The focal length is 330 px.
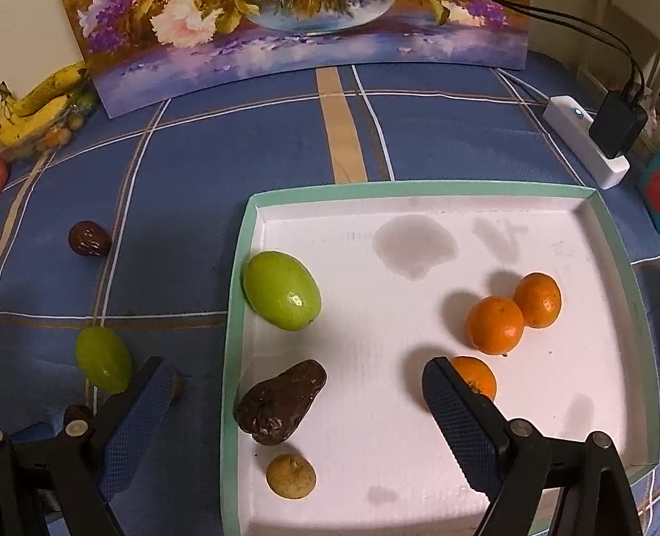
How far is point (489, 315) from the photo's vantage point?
166 millimetres

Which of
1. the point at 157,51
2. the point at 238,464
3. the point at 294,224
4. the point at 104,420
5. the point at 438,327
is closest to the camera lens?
the point at 104,420

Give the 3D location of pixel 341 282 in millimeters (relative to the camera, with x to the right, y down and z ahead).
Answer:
(7, 9, 210)

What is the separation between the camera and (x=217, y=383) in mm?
185

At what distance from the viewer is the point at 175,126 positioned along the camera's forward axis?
303 millimetres

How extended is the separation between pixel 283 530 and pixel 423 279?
0.588 ft

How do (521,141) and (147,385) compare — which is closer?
(147,385)

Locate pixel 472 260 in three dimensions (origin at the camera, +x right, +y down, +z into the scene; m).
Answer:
(0.100, -0.006, 0.212)

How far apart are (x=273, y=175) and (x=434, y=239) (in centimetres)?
13.5

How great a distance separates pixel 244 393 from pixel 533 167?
30.0 cm

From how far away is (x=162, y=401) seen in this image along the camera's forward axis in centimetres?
9.0

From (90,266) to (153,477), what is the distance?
185 mm

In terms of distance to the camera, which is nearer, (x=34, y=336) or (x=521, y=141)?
(x=34, y=336)

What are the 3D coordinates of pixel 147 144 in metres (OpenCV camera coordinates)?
(-0.194, -0.135, 0.294)

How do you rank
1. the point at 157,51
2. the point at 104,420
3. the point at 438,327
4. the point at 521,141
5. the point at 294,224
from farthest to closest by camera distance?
the point at 157,51 > the point at 521,141 > the point at 294,224 > the point at 438,327 > the point at 104,420

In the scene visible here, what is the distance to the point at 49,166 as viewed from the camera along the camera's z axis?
31.1 centimetres

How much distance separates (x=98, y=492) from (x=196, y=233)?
215mm

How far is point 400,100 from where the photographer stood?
0.294 metres

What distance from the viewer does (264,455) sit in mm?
163

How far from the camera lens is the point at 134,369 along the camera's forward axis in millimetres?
190

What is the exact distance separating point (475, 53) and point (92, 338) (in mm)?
495

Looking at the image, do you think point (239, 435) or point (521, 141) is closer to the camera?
point (239, 435)

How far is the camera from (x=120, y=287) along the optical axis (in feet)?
0.722
